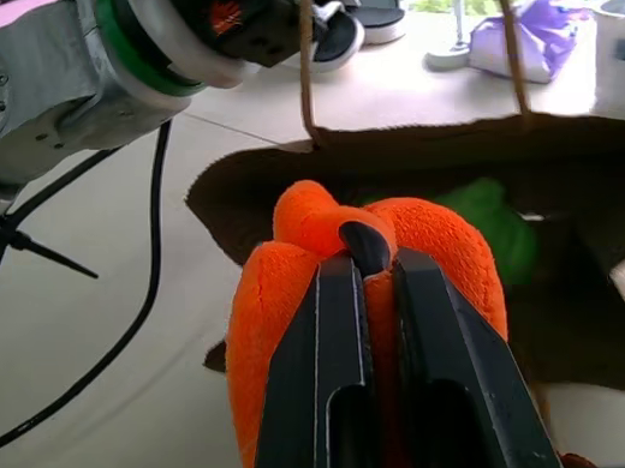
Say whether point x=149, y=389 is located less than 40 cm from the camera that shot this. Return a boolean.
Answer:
True
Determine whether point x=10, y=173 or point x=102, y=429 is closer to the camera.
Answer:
point x=10, y=173
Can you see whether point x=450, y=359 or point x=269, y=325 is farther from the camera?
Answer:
point x=269, y=325
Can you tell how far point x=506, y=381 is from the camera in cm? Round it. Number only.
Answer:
6
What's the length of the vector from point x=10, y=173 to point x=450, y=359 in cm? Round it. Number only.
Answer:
22
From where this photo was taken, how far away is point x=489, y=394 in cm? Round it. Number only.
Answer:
6
